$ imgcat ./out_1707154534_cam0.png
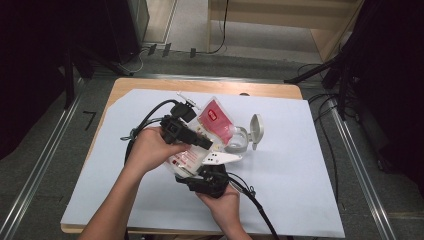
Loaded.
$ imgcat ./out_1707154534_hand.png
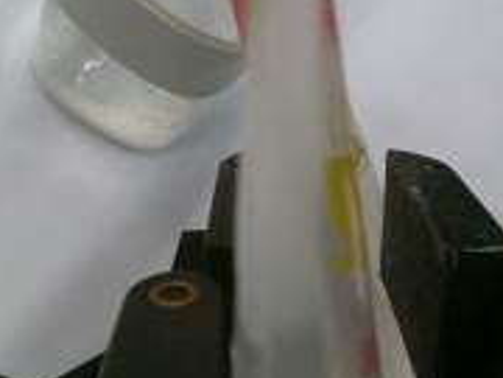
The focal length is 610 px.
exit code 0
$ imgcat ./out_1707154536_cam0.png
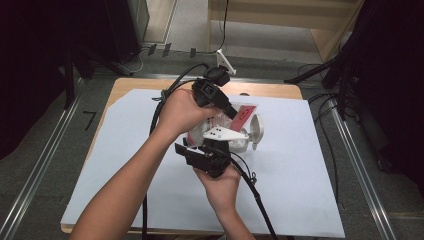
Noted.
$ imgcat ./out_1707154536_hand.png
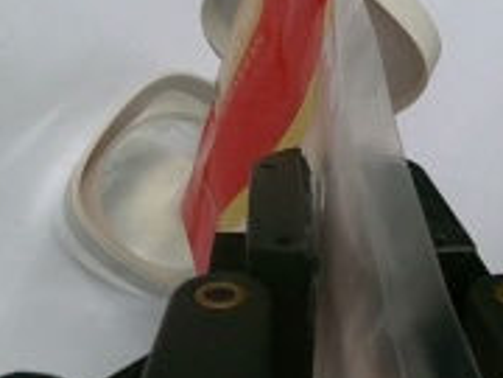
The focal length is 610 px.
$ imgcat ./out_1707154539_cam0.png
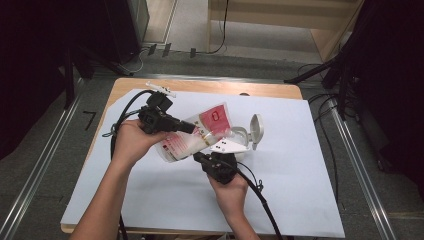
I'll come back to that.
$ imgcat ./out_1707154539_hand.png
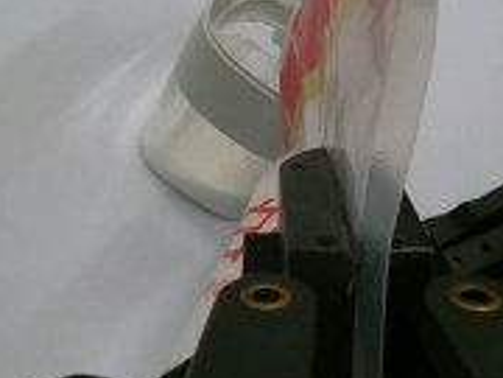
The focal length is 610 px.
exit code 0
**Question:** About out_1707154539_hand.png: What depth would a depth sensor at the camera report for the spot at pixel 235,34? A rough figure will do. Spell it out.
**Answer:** thirty centimetres

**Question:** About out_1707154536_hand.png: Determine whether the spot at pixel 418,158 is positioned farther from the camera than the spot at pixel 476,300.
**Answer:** yes

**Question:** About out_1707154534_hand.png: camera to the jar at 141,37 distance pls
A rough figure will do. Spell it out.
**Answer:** eighteen centimetres

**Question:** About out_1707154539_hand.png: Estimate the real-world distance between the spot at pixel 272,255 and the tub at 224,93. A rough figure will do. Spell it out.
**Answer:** fifteen centimetres

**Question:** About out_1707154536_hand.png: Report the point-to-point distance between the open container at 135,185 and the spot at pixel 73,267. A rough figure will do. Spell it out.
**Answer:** five centimetres

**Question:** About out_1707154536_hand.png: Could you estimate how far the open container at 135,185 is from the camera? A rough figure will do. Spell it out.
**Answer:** thirty-two centimetres

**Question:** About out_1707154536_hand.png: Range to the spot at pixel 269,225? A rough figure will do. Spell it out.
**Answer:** nine centimetres

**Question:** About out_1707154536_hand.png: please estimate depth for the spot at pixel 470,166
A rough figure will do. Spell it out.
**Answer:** thirty-nine centimetres

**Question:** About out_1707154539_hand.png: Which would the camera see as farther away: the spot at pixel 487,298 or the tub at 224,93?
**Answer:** the tub at 224,93

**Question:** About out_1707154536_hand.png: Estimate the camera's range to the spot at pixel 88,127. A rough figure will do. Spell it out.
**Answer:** thirty-one centimetres

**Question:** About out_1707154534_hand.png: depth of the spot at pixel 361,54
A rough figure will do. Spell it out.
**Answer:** thirty-three centimetres

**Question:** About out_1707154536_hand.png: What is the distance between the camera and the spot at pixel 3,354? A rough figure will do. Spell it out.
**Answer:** twenty-eight centimetres

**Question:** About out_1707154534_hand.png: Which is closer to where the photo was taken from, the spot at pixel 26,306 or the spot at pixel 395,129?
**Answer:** the spot at pixel 26,306

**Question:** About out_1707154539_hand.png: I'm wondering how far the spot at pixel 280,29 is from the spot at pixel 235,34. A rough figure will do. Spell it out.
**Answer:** two centimetres

